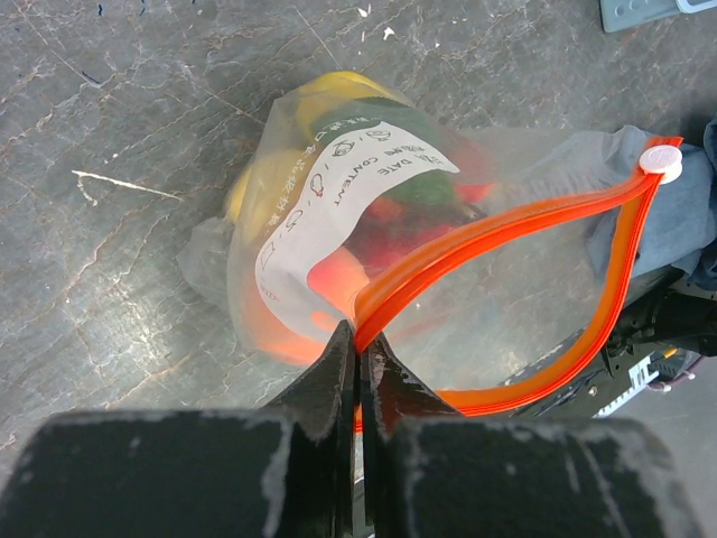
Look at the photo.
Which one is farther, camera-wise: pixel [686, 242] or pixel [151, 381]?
Pixel [686, 242]
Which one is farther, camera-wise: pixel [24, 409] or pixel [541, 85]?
Pixel [541, 85]
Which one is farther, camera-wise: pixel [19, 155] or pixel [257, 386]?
Pixel [257, 386]
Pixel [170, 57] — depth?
29.5 cm
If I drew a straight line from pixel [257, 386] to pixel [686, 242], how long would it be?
44.6 cm
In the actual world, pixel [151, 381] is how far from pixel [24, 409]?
8.0 cm
